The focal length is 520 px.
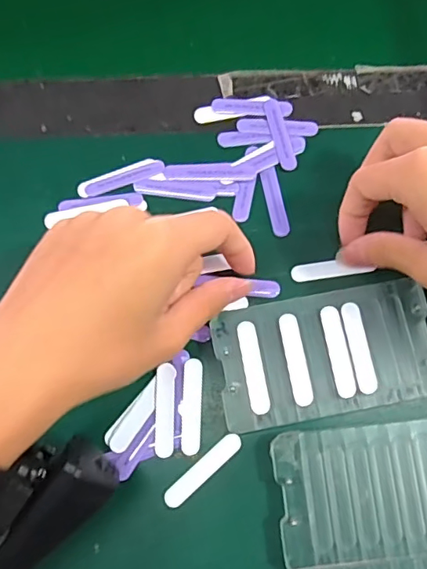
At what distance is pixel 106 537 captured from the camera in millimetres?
273

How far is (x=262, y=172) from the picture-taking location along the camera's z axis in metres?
0.326

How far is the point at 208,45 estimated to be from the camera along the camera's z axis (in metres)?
0.402

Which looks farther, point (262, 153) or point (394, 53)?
point (394, 53)

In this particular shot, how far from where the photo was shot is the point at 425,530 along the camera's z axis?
0.822 feet

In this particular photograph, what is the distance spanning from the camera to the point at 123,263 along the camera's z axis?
22.1 cm

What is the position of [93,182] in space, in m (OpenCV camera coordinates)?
(-0.074, -0.063, 0.330)

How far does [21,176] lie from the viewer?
1.102 ft

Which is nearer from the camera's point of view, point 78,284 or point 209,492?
point 78,284

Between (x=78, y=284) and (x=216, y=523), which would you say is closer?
(x=78, y=284)

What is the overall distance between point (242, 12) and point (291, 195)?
17.2 cm

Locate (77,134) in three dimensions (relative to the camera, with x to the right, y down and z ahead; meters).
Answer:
(-0.086, -0.096, 0.343)

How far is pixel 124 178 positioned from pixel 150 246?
120 millimetres

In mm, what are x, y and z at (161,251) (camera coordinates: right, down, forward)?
(-22, -14, 226)

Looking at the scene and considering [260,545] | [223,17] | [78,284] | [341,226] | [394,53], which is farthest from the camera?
[223,17]

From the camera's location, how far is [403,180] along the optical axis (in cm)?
24.1

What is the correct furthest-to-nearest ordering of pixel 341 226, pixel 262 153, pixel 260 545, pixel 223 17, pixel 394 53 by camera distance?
pixel 223 17 > pixel 394 53 > pixel 262 153 > pixel 341 226 > pixel 260 545

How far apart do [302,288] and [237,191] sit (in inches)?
2.92

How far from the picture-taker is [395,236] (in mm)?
277

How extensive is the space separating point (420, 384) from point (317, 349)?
2.30 inches

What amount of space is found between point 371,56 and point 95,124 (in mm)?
200

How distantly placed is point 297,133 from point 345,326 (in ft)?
0.427

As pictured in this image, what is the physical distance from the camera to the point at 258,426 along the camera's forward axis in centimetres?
27.3
